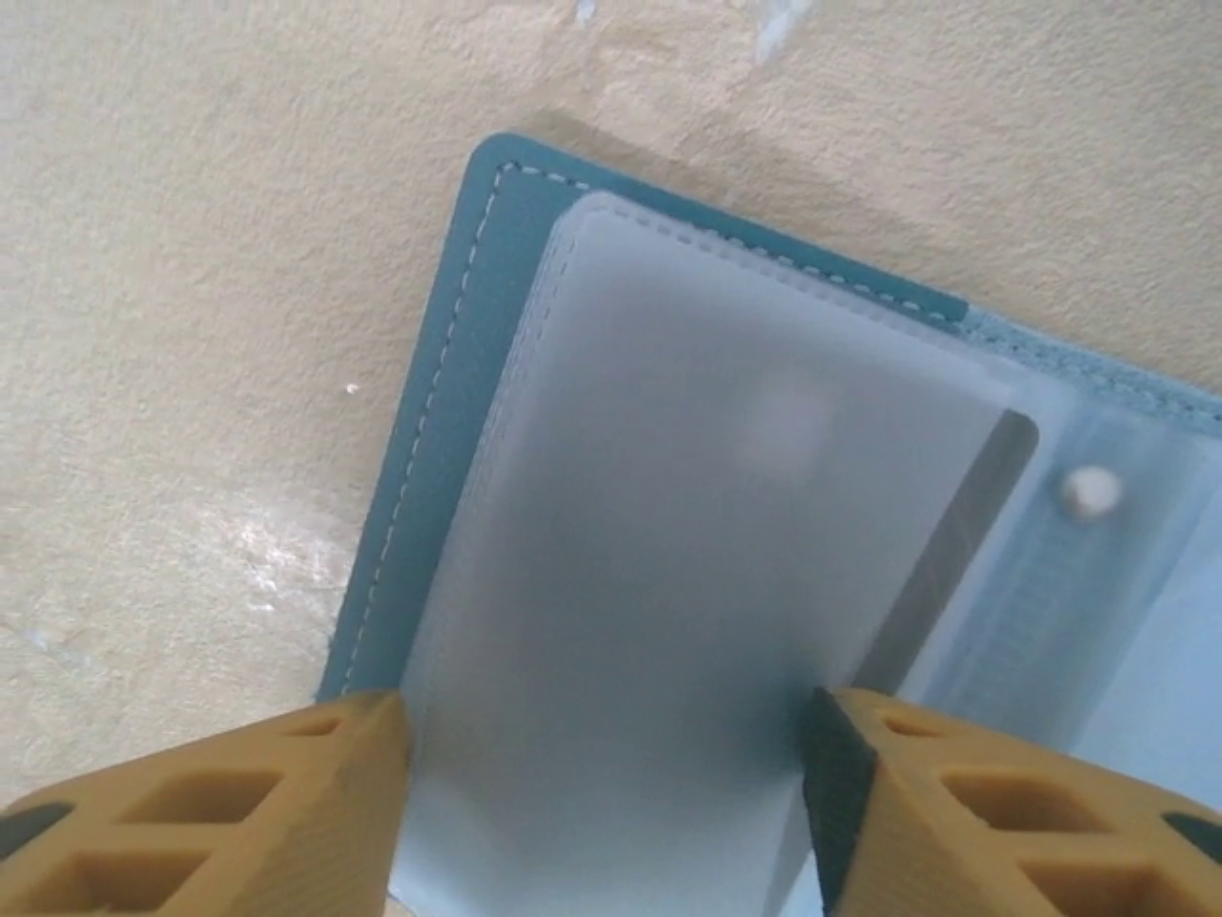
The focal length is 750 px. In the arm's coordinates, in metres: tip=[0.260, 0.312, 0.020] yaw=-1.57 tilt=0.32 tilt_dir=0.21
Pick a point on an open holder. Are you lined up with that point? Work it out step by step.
Open holder: at (459, 383)
Spot straight below the gripper: (612, 722)
Gap right in the image ≈ -0.018 m
Gap up in the image ≈ 0.042 m
Image right, in the arm's axes = (cos(yaw), sin(yaw)) = (cos(-1.57), sin(-1.57)) = (0.001, -1.000)
Image up, in the arm's axes = (-sin(yaw), cos(yaw)) = (1.000, 0.001)
Move = gap right · image right + gap up · image up = -0.018 · (0.001, -1.000) + 0.042 · (1.000, 0.001) = (0.042, 0.018) m
Target = tip + move = (0.260, 0.312) + (0.042, 0.018) = (0.302, 0.330) m
Distance to move = √(0.042² + 0.018²) = 0.046 m
Lined up (within 0.02 m)? 0.046 ≥ 0.02, so no
